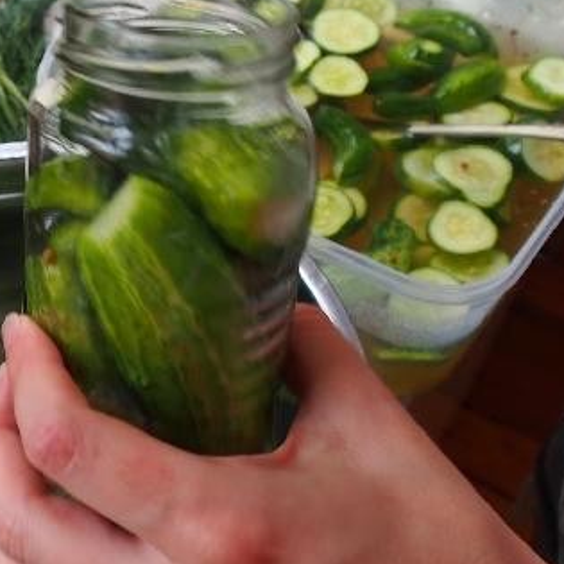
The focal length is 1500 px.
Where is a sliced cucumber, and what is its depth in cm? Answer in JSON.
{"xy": [475, 172], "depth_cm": 75.3}
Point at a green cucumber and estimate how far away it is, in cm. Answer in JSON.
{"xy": [178, 323], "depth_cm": 43.6}
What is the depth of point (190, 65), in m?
0.431
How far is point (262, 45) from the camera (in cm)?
43.6
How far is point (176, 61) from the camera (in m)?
0.431
